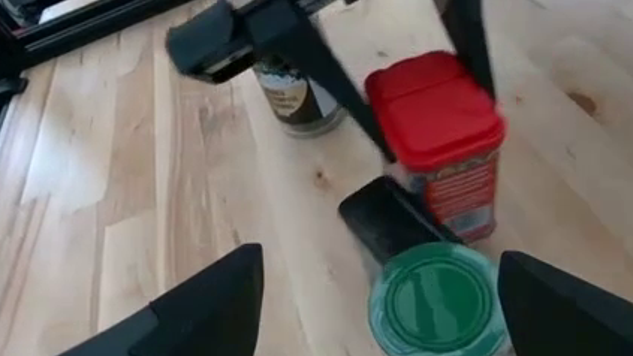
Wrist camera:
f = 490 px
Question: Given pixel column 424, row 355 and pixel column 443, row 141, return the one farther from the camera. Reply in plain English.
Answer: I think pixel column 443, row 141.

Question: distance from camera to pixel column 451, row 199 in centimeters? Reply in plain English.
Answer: It's about 22.2cm away.

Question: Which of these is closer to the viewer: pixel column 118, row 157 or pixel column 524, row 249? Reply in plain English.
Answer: Pixel column 524, row 249 sits closer.

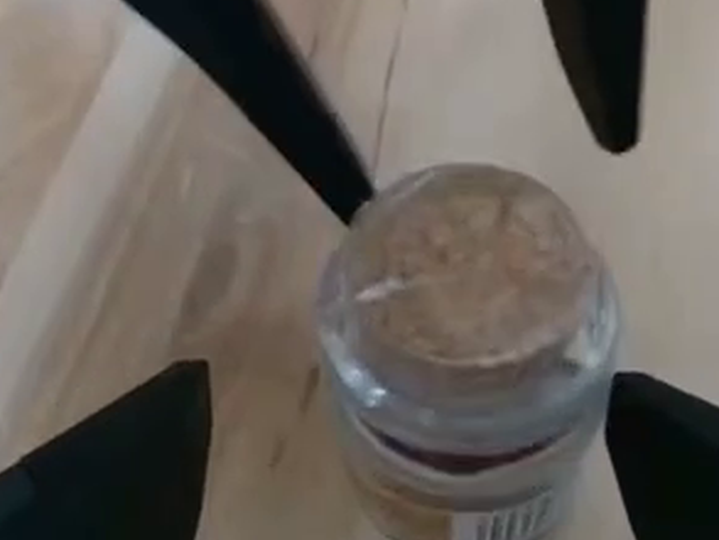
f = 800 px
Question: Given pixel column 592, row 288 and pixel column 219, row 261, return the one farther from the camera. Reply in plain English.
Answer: I think pixel column 219, row 261.

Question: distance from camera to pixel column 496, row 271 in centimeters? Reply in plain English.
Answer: It's about 9.6cm away.

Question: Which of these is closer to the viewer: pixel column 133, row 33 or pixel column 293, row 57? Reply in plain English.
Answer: Pixel column 293, row 57 sits closer.

